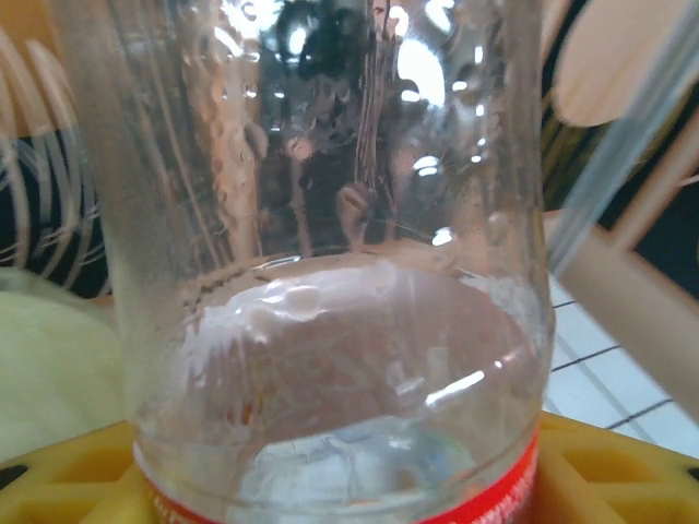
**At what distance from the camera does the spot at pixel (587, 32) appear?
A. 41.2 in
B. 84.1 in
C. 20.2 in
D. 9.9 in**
C. 20.2 in

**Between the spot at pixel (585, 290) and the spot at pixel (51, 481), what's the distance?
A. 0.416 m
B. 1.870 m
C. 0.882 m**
C. 0.882 m

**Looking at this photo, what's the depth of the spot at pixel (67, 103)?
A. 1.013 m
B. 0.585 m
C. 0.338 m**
C. 0.338 m

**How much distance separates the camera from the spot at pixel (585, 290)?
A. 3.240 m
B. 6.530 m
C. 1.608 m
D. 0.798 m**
D. 0.798 m

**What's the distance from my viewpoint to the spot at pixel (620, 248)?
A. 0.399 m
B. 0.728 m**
B. 0.728 m

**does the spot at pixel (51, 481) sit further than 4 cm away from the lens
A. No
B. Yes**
B. Yes

